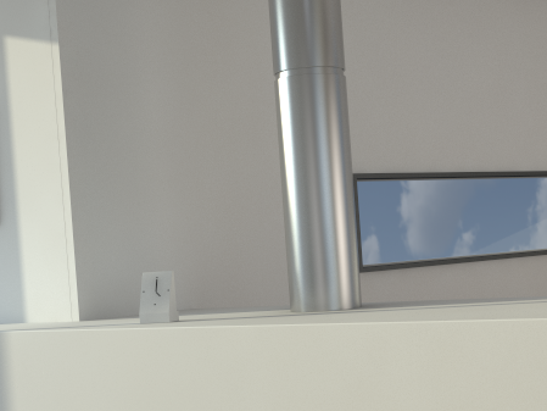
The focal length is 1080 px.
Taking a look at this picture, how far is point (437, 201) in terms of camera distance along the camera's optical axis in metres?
4.88

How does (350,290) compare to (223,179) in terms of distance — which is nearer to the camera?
(350,290)

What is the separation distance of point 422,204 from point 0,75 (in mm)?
1940

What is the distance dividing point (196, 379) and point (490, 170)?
2468 mm

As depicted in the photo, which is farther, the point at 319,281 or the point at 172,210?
the point at 172,210

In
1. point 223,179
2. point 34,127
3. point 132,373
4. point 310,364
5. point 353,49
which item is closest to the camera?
point 310,364

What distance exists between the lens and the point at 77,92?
3.68 metres

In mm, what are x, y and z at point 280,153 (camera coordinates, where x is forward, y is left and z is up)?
(3281, -23, 157)

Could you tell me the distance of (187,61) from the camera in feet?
13.0

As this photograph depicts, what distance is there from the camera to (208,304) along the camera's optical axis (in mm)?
3944

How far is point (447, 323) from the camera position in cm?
250

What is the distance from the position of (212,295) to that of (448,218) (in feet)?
4.69

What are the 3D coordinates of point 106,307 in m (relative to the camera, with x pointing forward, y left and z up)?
(3.68, 0.56, -0.35)

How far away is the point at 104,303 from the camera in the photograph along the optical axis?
3.68 m

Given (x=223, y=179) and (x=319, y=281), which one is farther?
(x=223, y=179)

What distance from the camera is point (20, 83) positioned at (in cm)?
376

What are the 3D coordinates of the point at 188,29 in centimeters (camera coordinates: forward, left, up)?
(398, 31, 63)

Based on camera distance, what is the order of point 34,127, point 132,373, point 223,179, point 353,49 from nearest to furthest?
point 132,373 → point 34,127 → point 223,179 → point 353,49

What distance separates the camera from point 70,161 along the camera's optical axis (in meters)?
3.64

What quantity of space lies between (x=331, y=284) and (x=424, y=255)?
5.52ft

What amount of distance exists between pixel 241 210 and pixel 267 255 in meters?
0.21

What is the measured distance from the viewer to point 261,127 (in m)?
4.16

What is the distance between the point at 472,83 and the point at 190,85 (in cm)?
156
